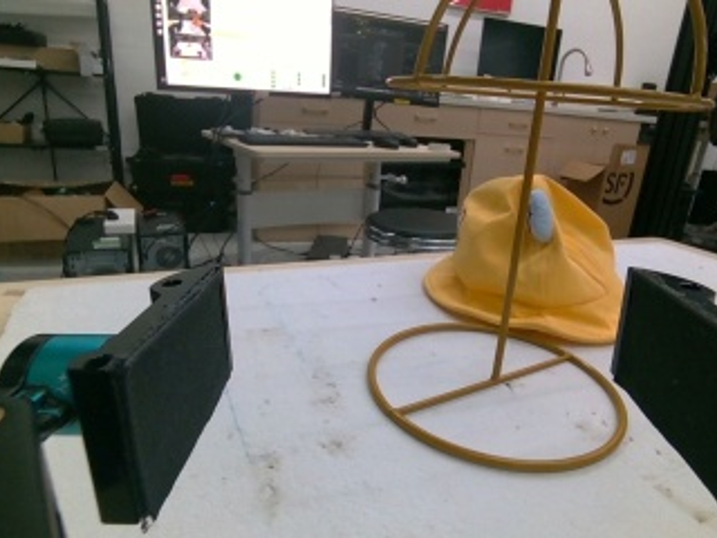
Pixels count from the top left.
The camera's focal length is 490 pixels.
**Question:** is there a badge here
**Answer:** no

